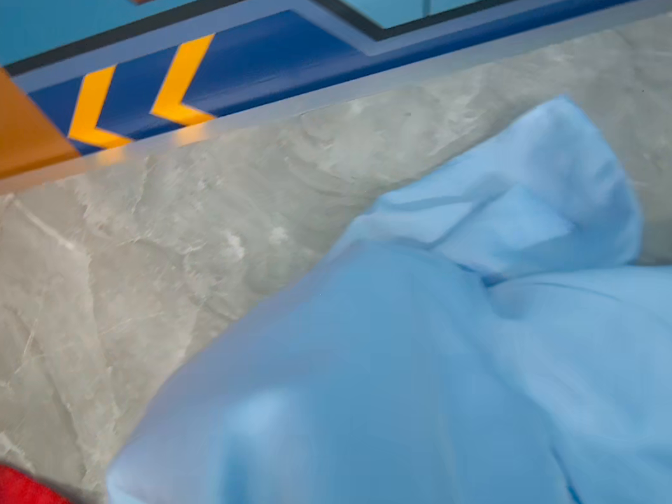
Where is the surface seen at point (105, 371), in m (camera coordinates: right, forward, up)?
(-0.153, 0.264, -0.074)

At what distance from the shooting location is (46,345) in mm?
277

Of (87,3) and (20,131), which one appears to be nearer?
(87,3)

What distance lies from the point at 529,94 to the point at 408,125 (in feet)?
0.264

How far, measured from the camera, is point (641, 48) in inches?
12.50

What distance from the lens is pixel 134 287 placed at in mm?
288

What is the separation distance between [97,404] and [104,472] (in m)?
0.039

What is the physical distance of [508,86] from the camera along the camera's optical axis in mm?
319

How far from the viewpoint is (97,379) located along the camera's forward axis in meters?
0.263

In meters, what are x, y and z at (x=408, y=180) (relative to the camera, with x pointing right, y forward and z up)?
(0.046, 0.297, 0.045)

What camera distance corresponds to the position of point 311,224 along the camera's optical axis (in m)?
0.291

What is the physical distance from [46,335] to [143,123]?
190mm

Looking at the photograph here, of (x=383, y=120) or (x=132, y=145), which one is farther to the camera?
(x=132, y=145)

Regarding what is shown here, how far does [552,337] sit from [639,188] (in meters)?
0.125

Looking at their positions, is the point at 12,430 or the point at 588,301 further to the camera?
the point at 12,430

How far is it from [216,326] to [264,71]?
202 mm

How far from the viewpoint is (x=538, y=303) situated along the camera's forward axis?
8.28 inches

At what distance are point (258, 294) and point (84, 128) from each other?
23.7 cm

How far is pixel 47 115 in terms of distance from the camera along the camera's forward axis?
342mm

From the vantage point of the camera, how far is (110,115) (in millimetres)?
355

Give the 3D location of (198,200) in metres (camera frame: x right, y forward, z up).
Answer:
(-0.105, 0.313, 0.036)

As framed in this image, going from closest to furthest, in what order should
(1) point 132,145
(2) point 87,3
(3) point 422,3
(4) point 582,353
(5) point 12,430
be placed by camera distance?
(4) point 582,353, (5) point 12,430, (2) point 87,3, (3) point 422,3, (1) point 132,145

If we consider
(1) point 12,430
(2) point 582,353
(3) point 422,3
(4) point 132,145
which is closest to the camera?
(2) point 582,353
